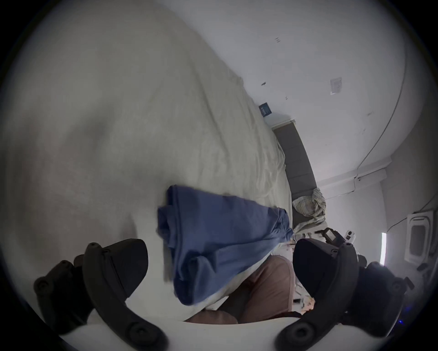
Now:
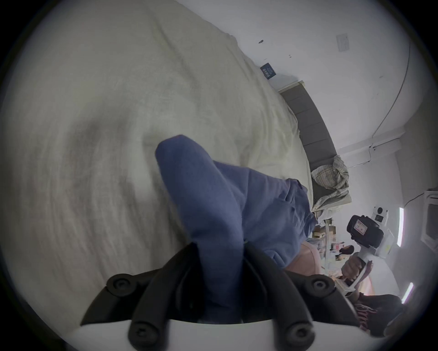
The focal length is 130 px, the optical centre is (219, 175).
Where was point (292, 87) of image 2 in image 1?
[284, 125]
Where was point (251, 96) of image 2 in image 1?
[250, 146]
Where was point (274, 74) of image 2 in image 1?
[270, 112]
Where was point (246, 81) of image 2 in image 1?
[248, 132]
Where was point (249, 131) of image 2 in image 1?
[247, 176]
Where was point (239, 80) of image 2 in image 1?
[244, 134]
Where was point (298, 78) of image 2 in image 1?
[291, 116]
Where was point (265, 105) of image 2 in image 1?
[259, 151]
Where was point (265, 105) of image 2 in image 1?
[259, 150]
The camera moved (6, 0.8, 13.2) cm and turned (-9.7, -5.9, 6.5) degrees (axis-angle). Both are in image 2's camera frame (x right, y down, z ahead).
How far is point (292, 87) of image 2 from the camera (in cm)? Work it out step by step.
Match in image 1: (284, 125)
Lens distortion: too large to triangulate
Depth: about 97.3 cm
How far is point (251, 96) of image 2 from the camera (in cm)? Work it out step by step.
Match in image 1: (250, 146)
Lens distortion: too large to triangulate
Depth: about 28.9 cm
